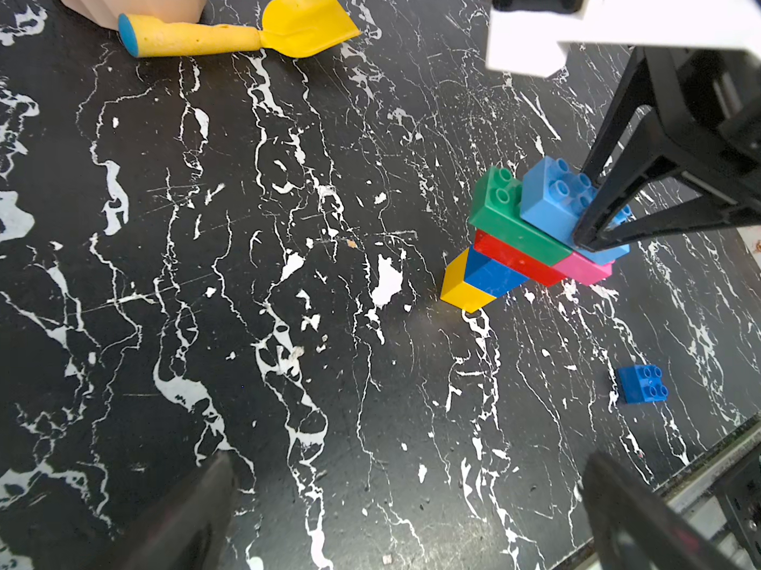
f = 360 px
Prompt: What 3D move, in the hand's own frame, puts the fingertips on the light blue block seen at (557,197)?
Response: That's 7.8 cm to the right, 3.3 cm up and 12.7 cm forward.

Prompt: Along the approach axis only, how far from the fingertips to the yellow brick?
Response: That'd be 19.0 cm.

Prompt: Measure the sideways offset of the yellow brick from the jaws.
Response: Something like 4.5 cm to the right.

